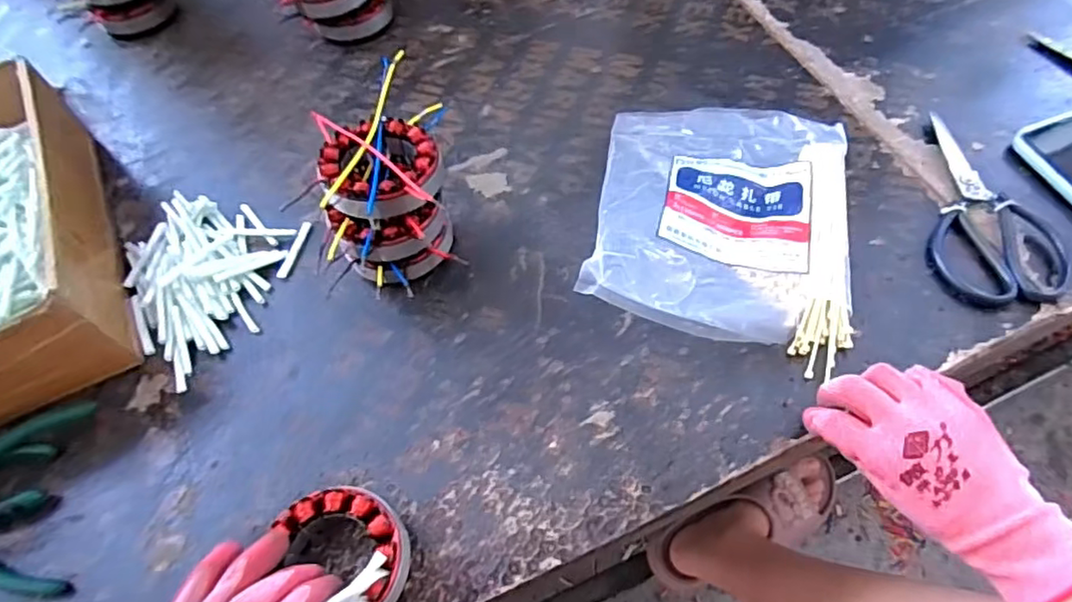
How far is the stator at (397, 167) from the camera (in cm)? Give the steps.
Endpoints: (316, 168), (442, 168)
Real span: about 9.3 cm
Span in the image = 442 - 316 = 126 px
Focal length: about 610 px
Distance = focal length * real span / span in the image = 610 * 9.3 / 126 = 45.0 cm
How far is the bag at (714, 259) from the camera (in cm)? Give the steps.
Endpoints: (574, 284), (851, 284)
Real span: about 22.3 cm
Span in the image = 851 - 574 = 277 px
Distance = focal length * real span / span in the image = 610 * 22.3 / 277 = 49.1 cm
